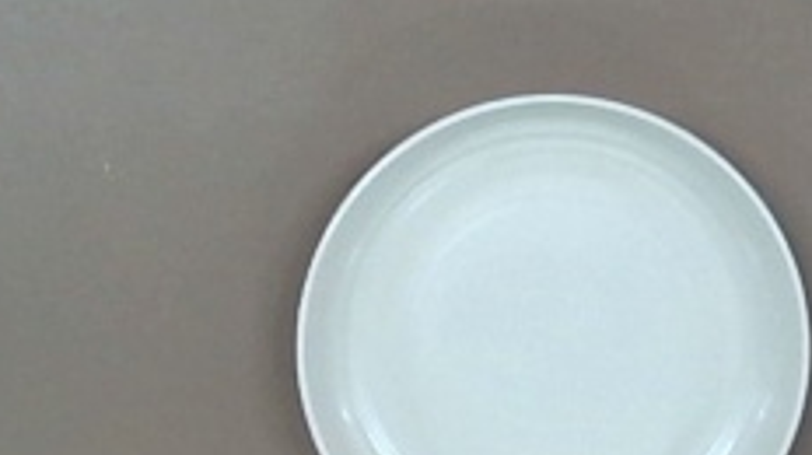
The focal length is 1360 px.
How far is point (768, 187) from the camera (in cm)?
53.5
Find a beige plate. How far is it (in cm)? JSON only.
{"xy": [551, 344], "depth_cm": 54.4}
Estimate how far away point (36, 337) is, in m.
0.55
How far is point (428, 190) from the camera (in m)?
0.53
